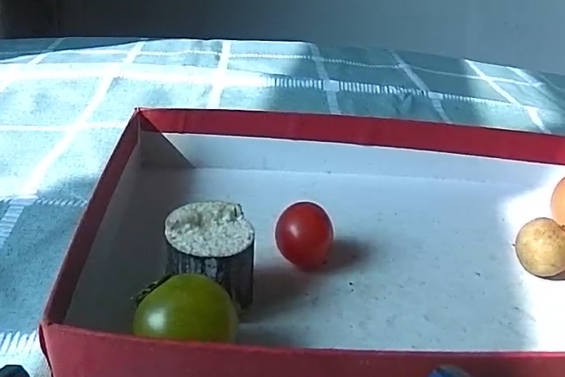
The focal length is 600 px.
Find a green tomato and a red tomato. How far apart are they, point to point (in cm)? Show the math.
Green tomato: at (187, 305), depth: about 18.9 cm
Red tomato: at (303, 233), depth: about 25.1 cm
Offset across the image: about 4.9 cm
Depth offset = 25.1 - 18.9 = 6.2 cm
Straight-line distance = sqrt(offset across the image^2 + depth offset^2) = sqrt(4.9^2 + 6.2^2) = 7.9 cm
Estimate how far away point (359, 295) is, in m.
0.246
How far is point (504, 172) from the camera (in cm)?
33.9
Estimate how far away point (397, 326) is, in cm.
22.8
